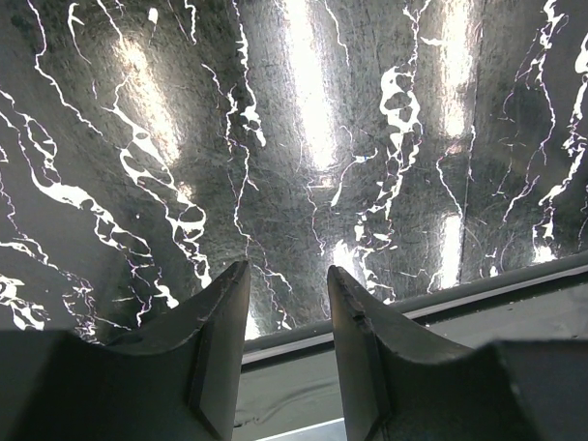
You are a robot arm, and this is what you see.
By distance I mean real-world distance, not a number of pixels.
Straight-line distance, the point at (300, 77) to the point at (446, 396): 205 millimetres.
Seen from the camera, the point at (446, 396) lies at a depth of 46 millimetres.
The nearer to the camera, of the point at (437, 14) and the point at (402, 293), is the point at (437, 14).
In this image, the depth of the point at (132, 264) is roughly 274 millimetres.
